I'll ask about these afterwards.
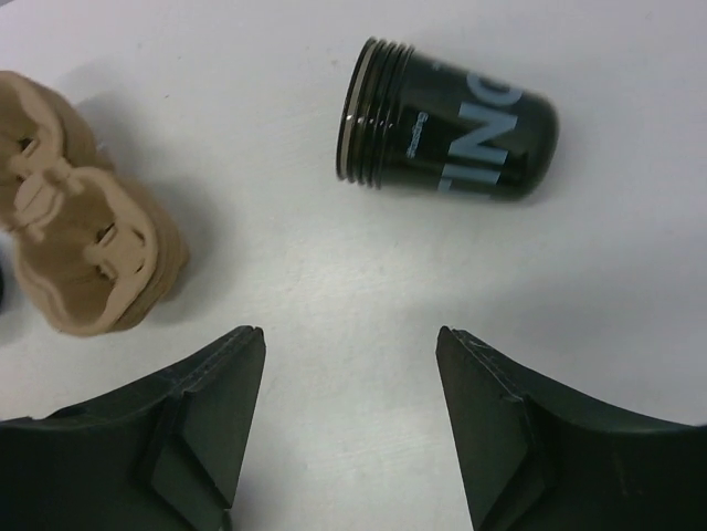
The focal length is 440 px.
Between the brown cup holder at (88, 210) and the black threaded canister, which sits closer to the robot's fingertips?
the black threaded canister
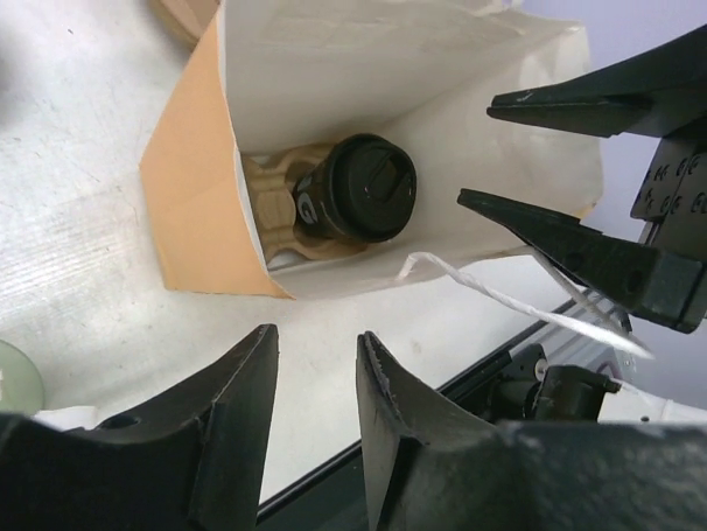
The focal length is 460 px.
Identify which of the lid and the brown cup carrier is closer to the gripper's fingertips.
the lid
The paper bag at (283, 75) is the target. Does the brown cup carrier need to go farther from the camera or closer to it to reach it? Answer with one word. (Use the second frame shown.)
closer
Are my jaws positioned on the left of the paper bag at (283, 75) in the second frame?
no
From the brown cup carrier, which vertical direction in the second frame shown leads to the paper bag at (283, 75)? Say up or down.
up
